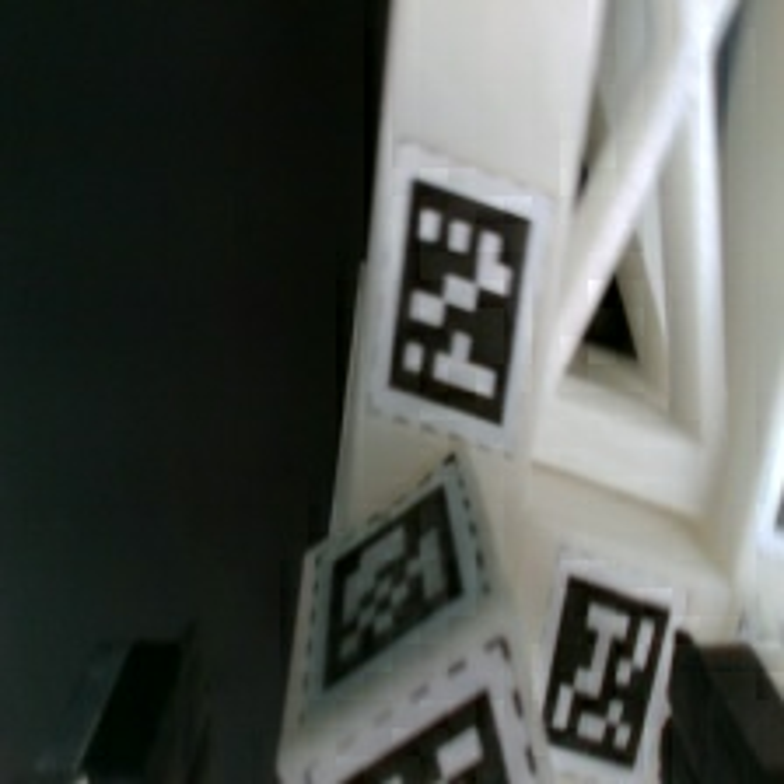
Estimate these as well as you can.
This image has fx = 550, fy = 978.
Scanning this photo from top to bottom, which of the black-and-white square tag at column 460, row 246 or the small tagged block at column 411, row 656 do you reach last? the small tagged block
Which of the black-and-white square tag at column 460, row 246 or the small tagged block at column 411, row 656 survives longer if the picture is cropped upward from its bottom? the black-and-white square tag
